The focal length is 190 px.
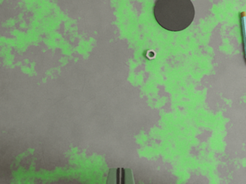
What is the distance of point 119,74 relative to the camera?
1.317ft

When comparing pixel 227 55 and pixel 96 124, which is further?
pixel 227 55

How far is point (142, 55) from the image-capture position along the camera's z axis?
40.8cm

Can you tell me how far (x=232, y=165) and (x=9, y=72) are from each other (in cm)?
48.9

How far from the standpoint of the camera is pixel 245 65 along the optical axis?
41.5cm

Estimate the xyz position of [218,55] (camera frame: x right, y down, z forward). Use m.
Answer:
(0.205, -0.078, 0.415)

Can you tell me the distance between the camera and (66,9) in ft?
1.354

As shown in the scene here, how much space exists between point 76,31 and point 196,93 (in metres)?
0.285

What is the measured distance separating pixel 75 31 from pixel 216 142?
37.2cm

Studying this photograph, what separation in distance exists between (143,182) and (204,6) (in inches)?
15.63

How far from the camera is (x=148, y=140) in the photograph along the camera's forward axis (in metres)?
0.388

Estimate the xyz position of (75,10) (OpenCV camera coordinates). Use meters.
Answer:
(-0.101, -0.174, 0.413)

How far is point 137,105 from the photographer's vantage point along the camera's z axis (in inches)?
15.57

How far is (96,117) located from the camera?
389 mm

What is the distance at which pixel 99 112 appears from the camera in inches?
15.39

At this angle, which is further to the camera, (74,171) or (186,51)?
(186,51)
